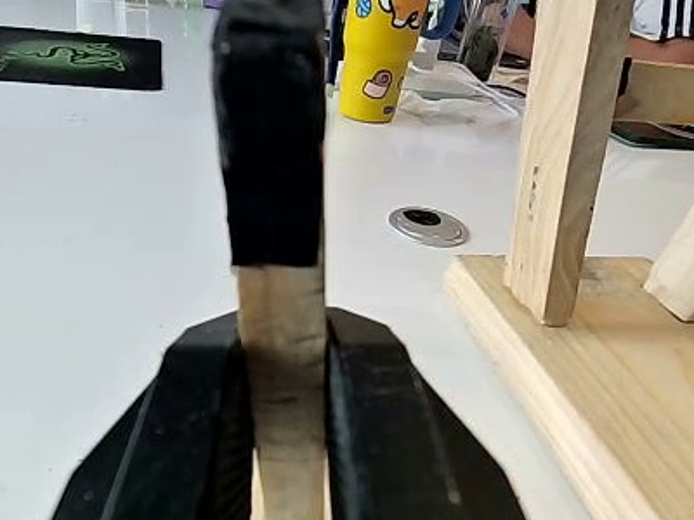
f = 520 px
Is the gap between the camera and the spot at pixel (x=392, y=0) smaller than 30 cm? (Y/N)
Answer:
N
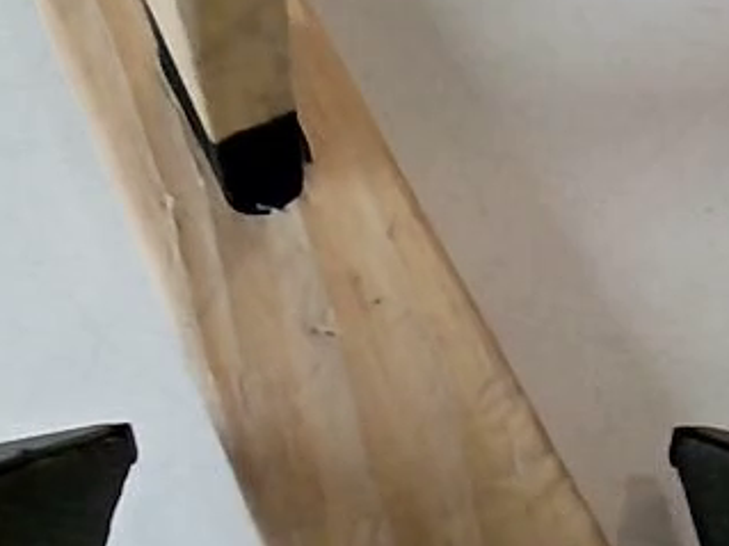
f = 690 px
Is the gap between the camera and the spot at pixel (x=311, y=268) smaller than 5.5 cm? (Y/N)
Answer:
N
